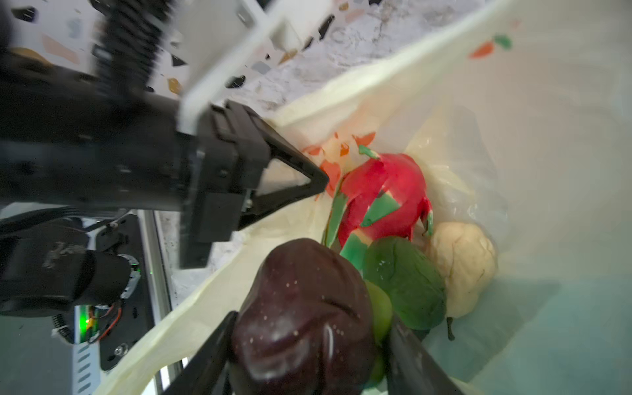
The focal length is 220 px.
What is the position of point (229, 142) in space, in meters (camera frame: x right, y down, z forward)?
(-0.032, -0.020, 0.087)

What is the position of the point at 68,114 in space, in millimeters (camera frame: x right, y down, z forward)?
(-85, -27, 77)

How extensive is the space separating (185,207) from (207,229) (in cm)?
1.3

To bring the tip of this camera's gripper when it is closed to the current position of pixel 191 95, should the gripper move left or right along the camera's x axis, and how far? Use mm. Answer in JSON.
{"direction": "left", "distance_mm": 48}

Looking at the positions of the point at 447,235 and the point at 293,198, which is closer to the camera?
the point at 293,198

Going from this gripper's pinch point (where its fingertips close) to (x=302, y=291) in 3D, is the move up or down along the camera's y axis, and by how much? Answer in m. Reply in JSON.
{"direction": "up", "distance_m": 0.020}

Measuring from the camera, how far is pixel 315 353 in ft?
0.22

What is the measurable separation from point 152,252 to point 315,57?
44.7 cm

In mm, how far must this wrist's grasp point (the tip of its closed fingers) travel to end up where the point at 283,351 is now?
29

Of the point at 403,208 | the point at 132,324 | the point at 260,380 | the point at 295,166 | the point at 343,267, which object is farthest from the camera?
the point at 132,324

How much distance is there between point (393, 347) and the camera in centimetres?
8.2

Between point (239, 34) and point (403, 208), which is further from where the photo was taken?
point (403, 208)

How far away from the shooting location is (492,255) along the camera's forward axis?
209 mm

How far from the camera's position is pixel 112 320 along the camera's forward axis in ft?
0.99

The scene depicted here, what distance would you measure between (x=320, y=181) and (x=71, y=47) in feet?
1.60

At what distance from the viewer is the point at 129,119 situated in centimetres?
8.9

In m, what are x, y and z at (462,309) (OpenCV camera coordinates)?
(0.142, 0.100, 0.207)

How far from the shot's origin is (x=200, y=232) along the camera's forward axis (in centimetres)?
10.0

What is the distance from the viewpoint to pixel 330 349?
0.07 meters

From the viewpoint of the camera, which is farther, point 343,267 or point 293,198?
point 293,198

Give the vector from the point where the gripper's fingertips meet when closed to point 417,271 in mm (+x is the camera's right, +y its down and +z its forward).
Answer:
(84, 5, 79)

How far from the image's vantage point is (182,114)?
9.2cm

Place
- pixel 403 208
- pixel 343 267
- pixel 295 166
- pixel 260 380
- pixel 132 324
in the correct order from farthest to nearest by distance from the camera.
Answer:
pixel 132 324, pixel 403 208, pixel 295 166, pixel 343 267, pixel 260 380

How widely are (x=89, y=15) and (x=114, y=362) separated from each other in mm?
475

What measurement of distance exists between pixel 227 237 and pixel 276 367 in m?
0.06

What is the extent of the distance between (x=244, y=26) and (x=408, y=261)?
180 millimetres

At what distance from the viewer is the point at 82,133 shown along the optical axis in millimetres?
80
